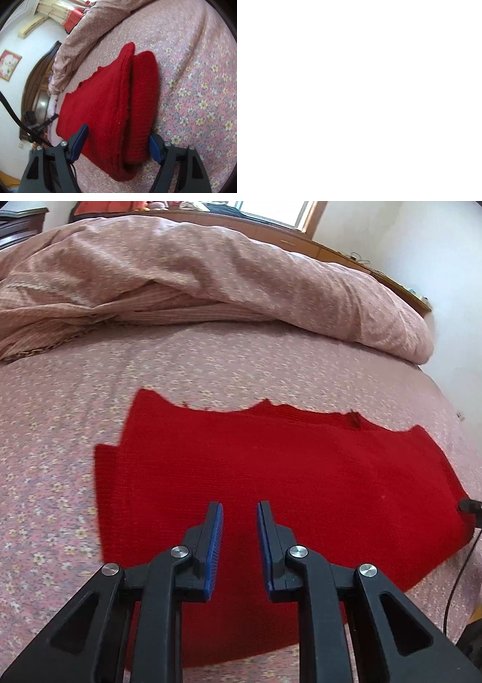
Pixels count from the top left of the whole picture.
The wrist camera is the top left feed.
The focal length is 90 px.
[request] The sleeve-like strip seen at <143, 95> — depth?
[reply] Around 9.6 cm.
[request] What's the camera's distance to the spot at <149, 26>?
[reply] I'd estimate 16.0 cm.
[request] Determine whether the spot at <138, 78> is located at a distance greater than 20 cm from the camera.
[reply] no
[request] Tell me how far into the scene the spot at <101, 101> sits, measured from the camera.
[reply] Maybe 12.2 cm.
